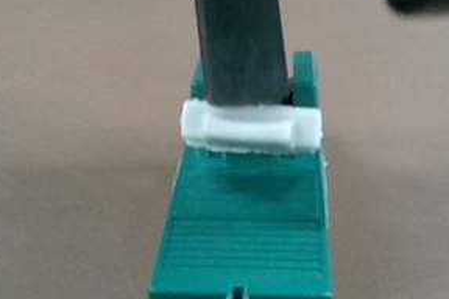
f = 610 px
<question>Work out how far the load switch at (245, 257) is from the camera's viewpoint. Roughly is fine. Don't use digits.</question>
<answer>fifteen centimetres</answer>
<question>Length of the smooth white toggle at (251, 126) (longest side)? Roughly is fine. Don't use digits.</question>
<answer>four centimetres</answer>
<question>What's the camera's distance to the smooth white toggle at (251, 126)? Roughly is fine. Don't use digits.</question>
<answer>seventeen centimetres</answer>
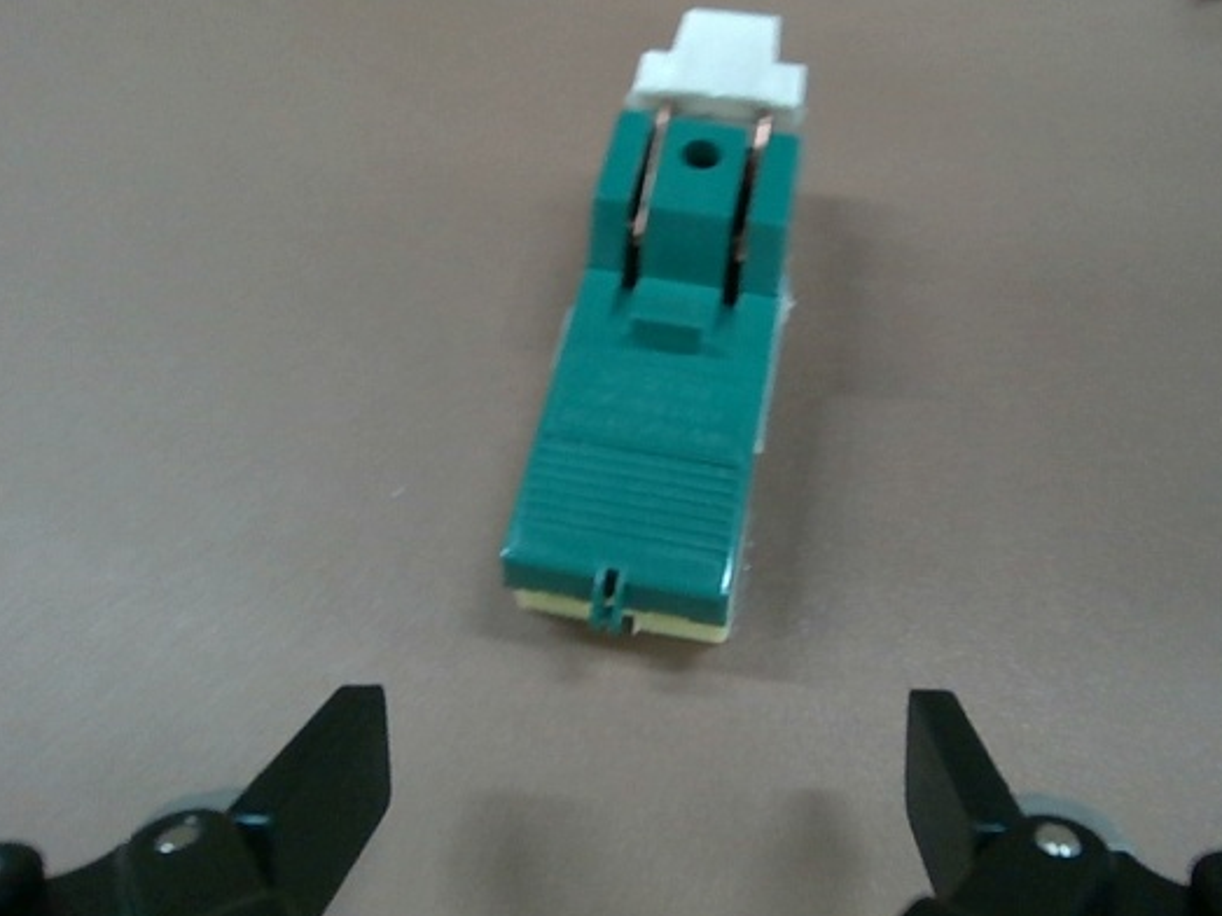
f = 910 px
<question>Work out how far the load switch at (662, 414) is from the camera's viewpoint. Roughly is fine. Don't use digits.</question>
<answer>eighteen centimetres</answer>
